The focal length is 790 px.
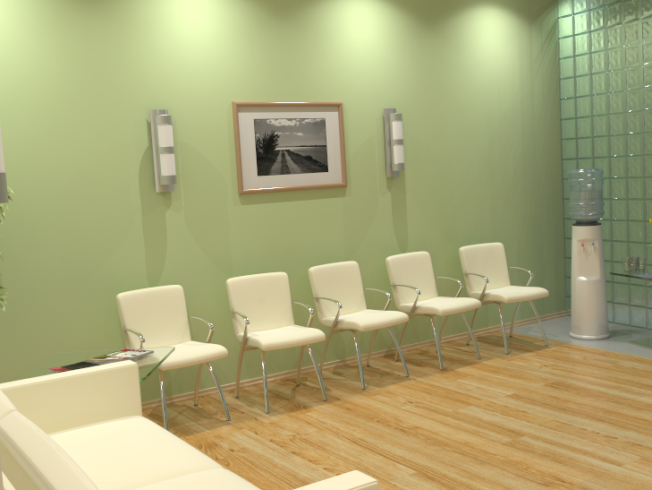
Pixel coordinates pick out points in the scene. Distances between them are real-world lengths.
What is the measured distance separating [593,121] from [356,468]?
4.73m

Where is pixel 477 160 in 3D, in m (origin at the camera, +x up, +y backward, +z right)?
(0.78, -7.37, 1.41)

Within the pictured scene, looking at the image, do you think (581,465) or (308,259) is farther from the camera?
(308,259)

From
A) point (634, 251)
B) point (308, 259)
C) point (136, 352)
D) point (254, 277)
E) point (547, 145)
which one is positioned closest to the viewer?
point (136, 352)

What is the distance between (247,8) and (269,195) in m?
1.42

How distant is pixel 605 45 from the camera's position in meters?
7.39

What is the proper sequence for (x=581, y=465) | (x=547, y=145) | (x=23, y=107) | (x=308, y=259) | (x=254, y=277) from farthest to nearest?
1. (x=547, y=145)
2. (x=308, y=259)
3. (x=254, y=277)
4. (x=23, y=107)
5. (x=581, y=465)

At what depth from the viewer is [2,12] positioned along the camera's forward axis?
508cm

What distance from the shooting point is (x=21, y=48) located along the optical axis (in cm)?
516

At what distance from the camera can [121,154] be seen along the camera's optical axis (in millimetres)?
5540

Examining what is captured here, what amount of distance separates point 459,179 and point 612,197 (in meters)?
1.52

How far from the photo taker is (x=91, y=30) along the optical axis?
5.39 meters

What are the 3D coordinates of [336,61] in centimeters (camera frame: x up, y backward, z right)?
(150, -647, 9)

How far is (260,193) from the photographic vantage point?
6.15 m

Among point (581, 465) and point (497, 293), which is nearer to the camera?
point (581, 465)

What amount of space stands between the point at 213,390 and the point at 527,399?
2.30 metres

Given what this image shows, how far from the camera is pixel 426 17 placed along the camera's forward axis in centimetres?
696

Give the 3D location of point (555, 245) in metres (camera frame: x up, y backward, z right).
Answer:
(0.00, -8.01, 2.33)

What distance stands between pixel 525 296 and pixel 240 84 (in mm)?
2938

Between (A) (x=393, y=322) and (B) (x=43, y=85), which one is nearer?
(B) (x=43, y=85)

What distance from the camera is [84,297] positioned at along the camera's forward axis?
5.45 metres

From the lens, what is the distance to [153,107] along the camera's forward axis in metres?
5.65

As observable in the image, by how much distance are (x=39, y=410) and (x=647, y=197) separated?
5.60 metres
